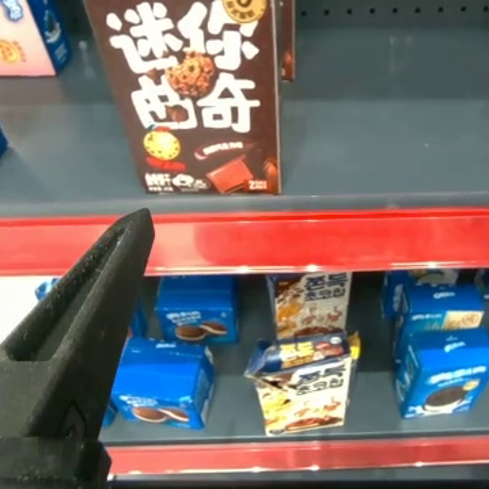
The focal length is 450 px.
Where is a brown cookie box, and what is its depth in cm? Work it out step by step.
Position in the image: (203, 95)
Edge pixels: (114, 97), (277, 97)
Size in pixels = 277 − 114 = 163 px
Actual size ≈ 9.8 cm
Distance = focal length × actual size ÷ size in pixels = 450 × 9.8 ÷ 163 = 27.1 cm
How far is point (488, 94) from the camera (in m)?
0.362
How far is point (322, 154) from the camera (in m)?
0.315
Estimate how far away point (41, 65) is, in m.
0.398
